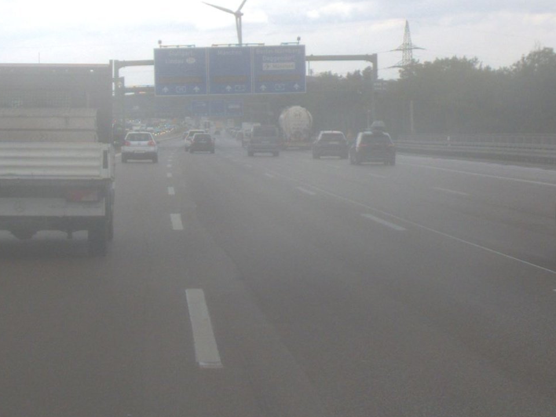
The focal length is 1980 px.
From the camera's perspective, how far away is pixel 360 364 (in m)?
13.1

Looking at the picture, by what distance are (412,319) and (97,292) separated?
11.8 feet

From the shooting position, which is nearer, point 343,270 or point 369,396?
point 369,396

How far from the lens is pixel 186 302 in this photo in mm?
17039

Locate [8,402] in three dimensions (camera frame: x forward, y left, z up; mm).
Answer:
(10764, 1462, -1045)

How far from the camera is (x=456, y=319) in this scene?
50.9 ft

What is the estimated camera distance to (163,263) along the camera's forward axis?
21.6 meters

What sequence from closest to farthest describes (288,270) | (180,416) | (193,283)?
(180,416), (193,283), (288,270)

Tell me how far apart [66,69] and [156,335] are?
964 cm

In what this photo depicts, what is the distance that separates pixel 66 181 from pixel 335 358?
8.23 m

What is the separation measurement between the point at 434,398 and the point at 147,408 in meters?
1.63

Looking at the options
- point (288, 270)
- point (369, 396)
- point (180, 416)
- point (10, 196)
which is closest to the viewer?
point (180, 416)

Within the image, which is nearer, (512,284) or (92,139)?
(512,284)

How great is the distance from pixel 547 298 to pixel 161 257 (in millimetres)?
6602

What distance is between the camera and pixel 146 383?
1178 cm

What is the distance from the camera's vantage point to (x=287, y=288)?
1844 centimetres

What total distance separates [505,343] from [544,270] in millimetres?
7102

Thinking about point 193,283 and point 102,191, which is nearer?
point 193,283

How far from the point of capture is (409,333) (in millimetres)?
14857

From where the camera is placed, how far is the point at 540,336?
47.3 ft

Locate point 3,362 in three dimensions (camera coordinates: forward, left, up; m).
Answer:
(12.58, 1.74, -0.97)

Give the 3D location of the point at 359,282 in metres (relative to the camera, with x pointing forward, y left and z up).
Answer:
(19.06, -0.78, -0.71)

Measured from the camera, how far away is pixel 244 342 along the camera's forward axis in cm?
1385
